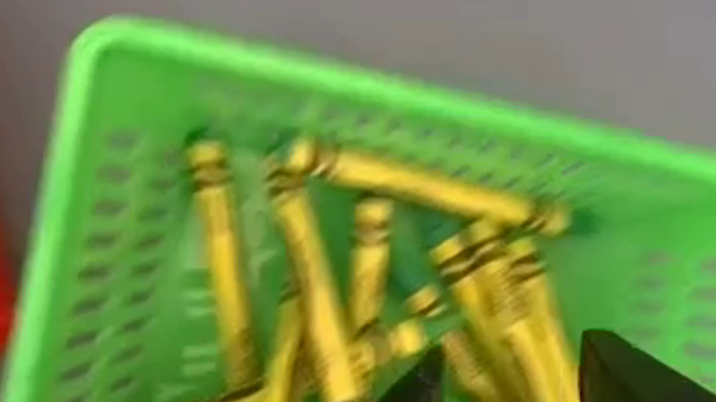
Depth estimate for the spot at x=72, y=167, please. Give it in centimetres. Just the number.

13.4

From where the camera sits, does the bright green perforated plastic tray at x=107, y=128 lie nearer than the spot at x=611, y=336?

no

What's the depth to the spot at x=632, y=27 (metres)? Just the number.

0.201

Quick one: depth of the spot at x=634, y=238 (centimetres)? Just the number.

19.0

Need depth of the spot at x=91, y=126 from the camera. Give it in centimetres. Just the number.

13.8

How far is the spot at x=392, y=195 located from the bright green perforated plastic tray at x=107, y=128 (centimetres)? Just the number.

7.1

